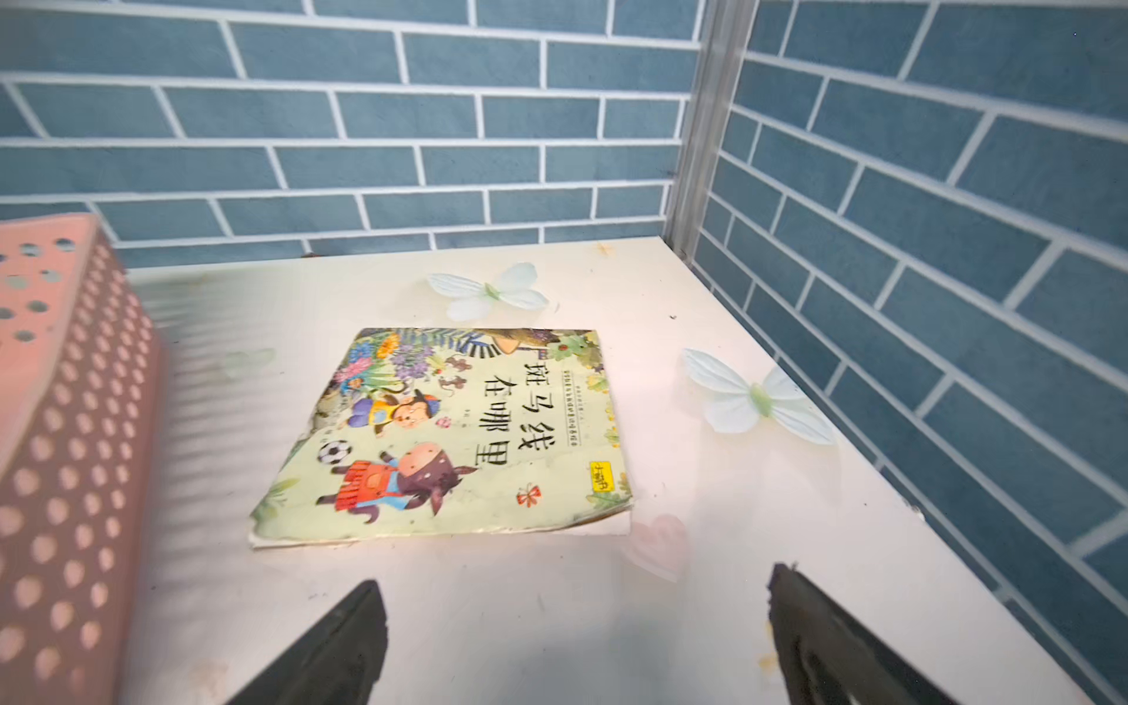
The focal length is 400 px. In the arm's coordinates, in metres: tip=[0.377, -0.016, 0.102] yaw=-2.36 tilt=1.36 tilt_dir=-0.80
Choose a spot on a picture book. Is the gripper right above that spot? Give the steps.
Picture book: at (452, 439)
Spot straight below the gripper: below the image
Gap right in the image ≈ -0.067 m
Gap up in the image ≈ 0.116 m
Image right, in the arm's axes = (cos(yaw), sin(yaw)) = (cos(-2.36), sin(-2.36)) = (-0.710, -0.704)
Image up, in the arm's axes = (-sin(yaw), cos(yaw)) = (0.704, -0.710)
Move = gap right × image right + gap up × image up = -0.067 × (-0.710, -0.704) + 0.116 × (0.704, -0.710) = (0.129, -0.035) m
Target = tip + move = (0.377, -0.016) + (0.129, -0.035) = (0.506, -0.051) m
Distance to move = √(0.129² + (-0.035)²) = 0.134 m
Lined up (within 0.02 m)? 0.134 ≥ 0.02, so no
